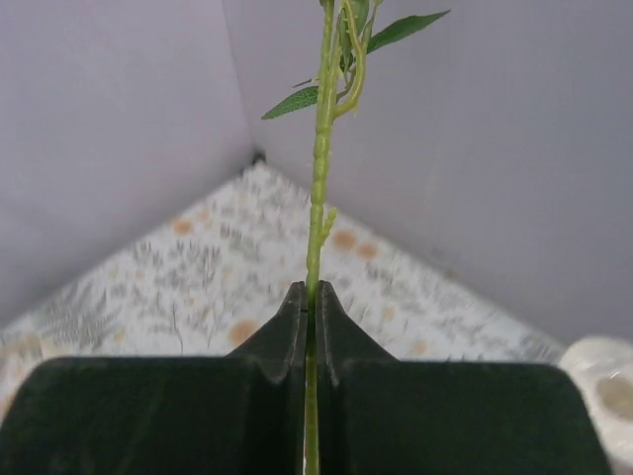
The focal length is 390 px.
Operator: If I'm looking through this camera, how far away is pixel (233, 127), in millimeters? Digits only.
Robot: 697
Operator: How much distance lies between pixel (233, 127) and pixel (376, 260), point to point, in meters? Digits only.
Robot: 0.358
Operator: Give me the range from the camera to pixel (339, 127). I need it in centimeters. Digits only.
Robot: 54.4
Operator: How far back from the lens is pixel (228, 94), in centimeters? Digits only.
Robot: 65.3
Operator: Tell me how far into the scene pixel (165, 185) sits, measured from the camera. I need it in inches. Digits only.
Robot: 25.5
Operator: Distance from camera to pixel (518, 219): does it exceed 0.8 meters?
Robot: no
